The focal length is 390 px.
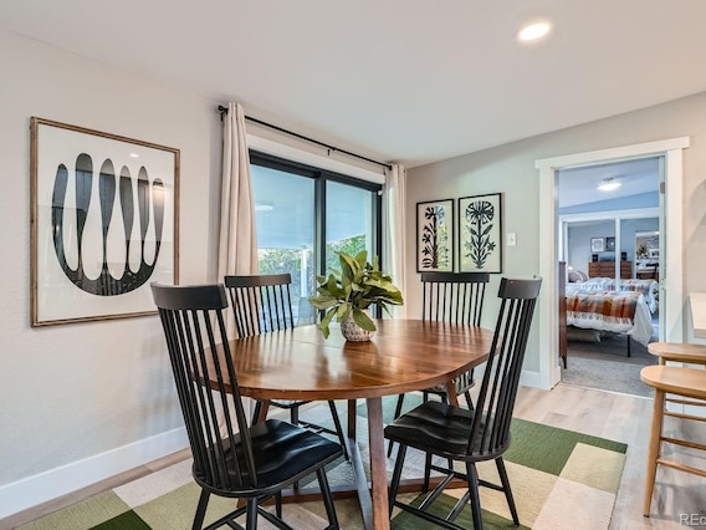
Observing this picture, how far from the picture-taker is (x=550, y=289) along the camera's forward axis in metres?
3.41

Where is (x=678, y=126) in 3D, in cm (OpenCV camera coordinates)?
(239, -102, 281)

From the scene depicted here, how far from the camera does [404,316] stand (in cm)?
427

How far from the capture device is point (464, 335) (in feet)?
6.45

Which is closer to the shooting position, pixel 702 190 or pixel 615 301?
pixel 702 190

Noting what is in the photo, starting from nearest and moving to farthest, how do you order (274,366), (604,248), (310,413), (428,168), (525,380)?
(274,366), (310,413), (525,380), (428,168), (604,248)

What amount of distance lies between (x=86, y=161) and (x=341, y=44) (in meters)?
1.47

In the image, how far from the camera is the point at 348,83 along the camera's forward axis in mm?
2459

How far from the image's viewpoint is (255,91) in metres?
2.53

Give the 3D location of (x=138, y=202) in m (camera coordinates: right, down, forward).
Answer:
(-1.24, -0.36, 2.28)

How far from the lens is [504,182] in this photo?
3671 millimetres

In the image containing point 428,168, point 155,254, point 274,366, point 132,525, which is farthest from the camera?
point 428,168

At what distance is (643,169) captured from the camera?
17.6 feet

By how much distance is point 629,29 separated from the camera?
193 cm

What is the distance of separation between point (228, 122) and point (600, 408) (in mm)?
3444

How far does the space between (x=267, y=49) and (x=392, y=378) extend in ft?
5.92

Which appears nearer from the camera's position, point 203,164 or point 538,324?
point 203,164

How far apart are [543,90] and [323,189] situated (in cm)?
190

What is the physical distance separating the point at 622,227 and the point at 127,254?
873cm

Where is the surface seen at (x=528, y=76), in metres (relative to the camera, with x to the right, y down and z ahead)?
(1.09, -1.16, 2.39)

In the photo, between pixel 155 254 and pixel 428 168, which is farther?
pixel 428 168

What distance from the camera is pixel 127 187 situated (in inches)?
88.0

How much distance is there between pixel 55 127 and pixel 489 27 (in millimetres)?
2205
